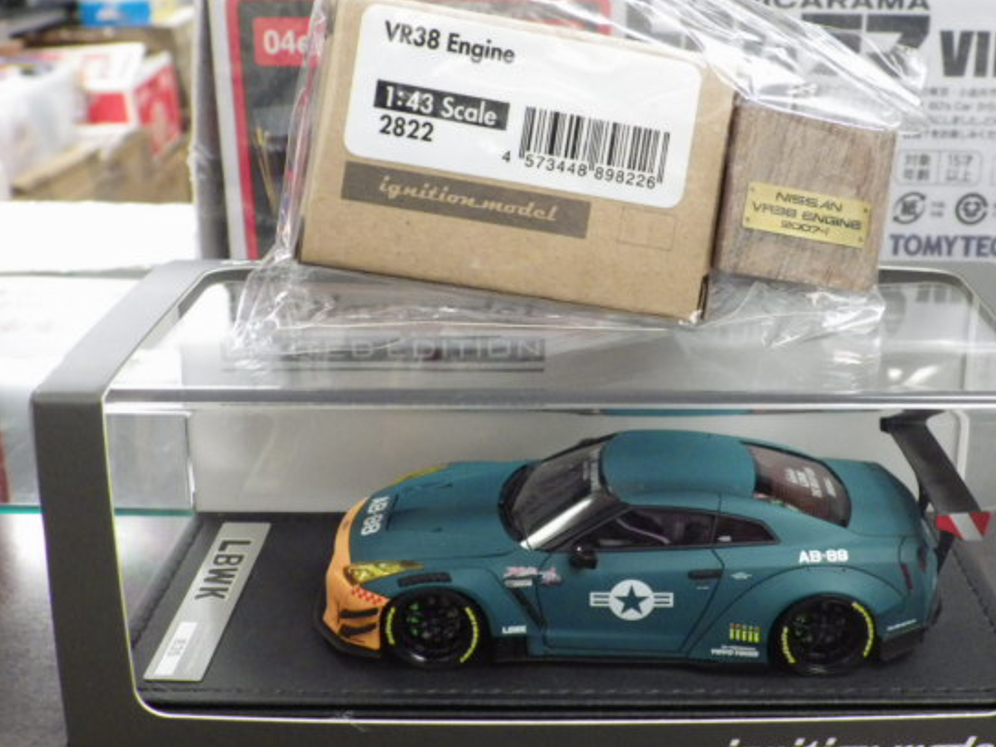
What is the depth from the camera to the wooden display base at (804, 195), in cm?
24.9
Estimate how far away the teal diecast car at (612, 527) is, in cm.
24.4
